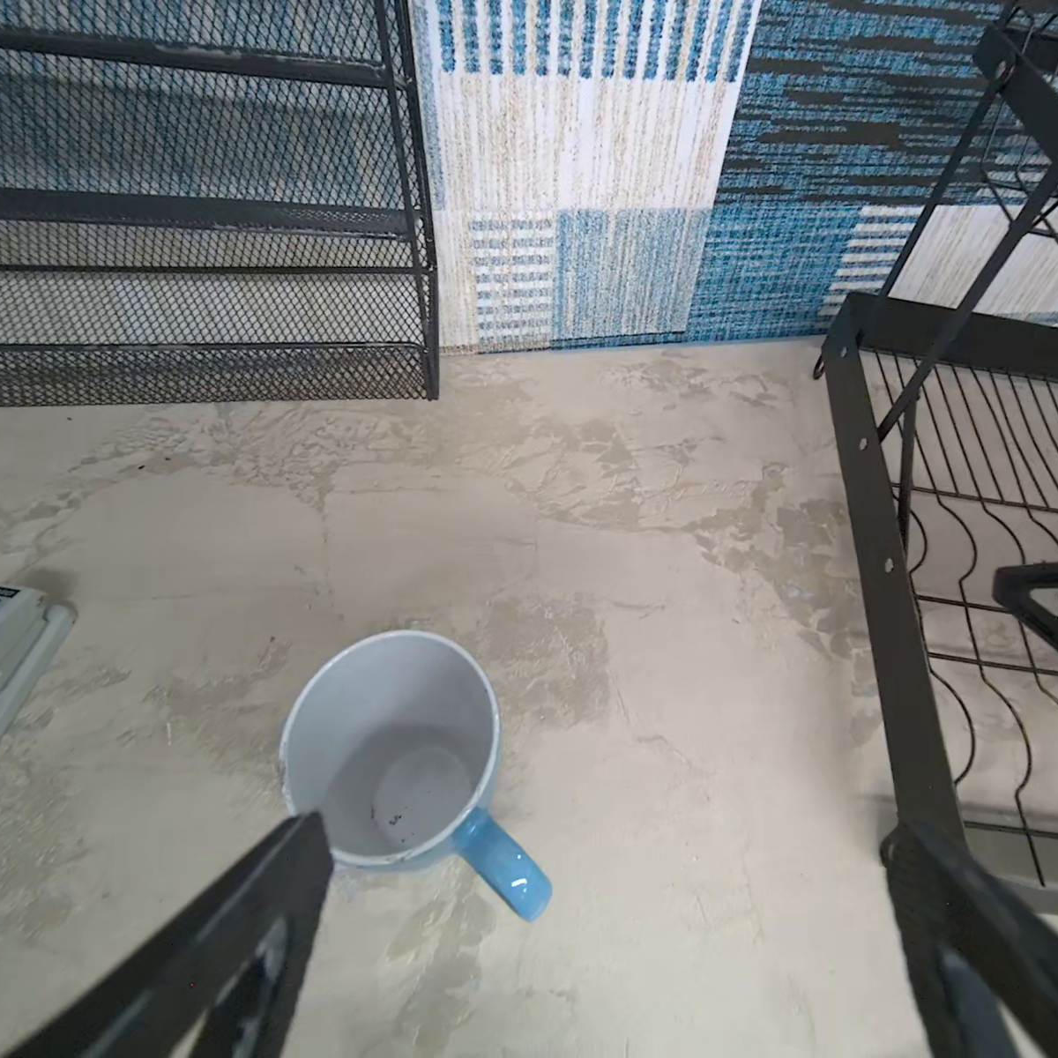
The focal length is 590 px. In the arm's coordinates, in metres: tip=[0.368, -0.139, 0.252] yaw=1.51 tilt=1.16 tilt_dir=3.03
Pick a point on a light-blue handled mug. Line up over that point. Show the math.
Light-blue handled mug: at (406, 809)
Spot straight below the gripper: (551, 966)
Error right in the image ≈ -0.078 m
Error up in the image ≈ 0.060 m
Image right, in the arm's axes = (cos(yaw), sin(yaw)) = (cos(1.51), sin(1.51)) = (0.061, 0.998)
Image up, in the arm's axes = (-sin(yaw), cos(yaw)) = (-0.998, 0.061)
Move = error right · image right + error up · image up = -0.078 · (0.061, 0.998) + 0.060 · (-0.998, 0.061) = (-0.065, -0.074) m
Goal = tip + move = (0.368, -0.139) + (-0.065, -0.074) = (0.303, -0.213) m
Distance to move = √((-0.065)² + (-0.074)²) = 0.098 m
Lined up before moving (within 0.02 m)? 0.098 ≥ 0.02, so no
